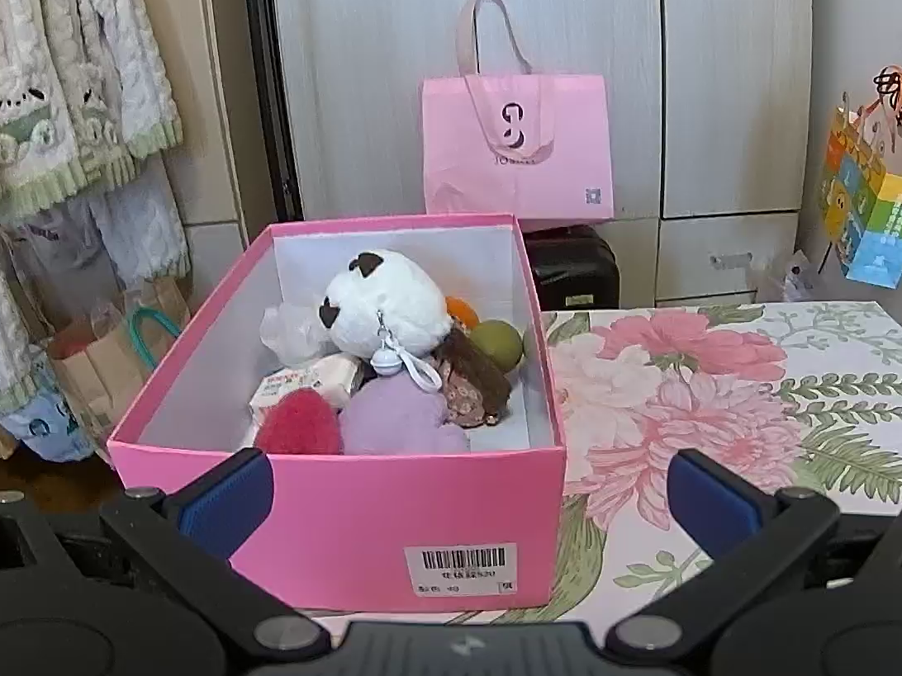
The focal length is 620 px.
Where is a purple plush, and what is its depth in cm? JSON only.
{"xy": [399, 415], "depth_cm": 36.6}
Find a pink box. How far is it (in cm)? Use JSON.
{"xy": [374, 527], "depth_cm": 25.1}
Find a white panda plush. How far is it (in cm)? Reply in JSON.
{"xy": [384, 314], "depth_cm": 38.4}
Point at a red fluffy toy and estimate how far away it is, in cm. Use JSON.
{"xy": [297, 425], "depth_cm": 36.3}
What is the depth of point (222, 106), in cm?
114.0
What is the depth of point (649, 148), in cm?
112.3
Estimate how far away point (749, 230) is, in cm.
121.8
